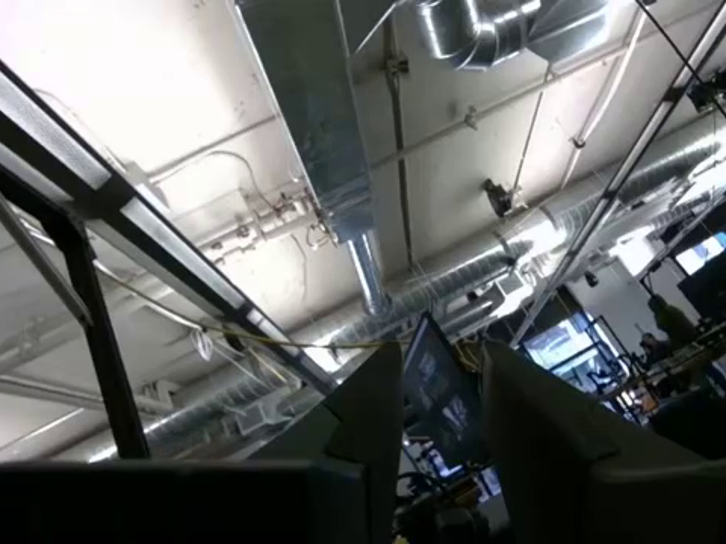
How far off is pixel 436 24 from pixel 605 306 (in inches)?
159.78

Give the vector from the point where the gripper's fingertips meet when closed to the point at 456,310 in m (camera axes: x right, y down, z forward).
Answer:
(0.956, 0.379, 4.923)

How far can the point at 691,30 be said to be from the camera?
3.123 metres

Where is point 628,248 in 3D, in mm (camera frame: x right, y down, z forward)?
(2966, -264, 5233)

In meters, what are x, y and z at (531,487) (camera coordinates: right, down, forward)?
(0.027, 0.035, 0.076)

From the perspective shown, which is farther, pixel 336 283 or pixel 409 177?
pixel 336 283

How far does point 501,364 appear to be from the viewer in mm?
91

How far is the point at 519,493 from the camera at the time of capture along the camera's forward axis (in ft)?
0.267

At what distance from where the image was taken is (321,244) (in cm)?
342.8

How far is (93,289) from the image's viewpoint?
2.988ft

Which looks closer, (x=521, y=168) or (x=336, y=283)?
(x=521, y=168)

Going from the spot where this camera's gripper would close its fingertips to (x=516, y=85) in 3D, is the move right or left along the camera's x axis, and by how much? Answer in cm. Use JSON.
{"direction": "right", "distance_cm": 95.7}

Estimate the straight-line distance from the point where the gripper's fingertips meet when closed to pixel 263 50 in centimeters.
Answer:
206.1

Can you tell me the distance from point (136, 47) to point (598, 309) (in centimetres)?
484.8

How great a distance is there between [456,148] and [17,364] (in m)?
3.078

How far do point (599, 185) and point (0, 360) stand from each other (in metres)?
4.630

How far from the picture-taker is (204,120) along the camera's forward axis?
7.913ft

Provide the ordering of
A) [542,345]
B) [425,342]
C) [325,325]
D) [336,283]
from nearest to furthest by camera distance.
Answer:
[425,342]
[336,283]
[325,325]
[542,345]

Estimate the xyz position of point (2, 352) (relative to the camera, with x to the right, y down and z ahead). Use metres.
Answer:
(-2.142, 0.482, 3.069)

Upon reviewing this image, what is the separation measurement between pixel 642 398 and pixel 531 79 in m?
3.373

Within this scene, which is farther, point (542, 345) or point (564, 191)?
point (542, 345)

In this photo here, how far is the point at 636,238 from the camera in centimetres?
521.4

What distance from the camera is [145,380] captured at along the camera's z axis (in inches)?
163.62

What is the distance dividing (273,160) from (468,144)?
4.481ft

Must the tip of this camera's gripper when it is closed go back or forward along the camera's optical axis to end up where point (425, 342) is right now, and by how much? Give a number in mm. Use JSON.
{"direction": "forward", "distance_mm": 1175}

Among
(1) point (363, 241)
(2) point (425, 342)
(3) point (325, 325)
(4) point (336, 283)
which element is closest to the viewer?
(2) point (425, 342)

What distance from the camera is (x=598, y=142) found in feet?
12.837
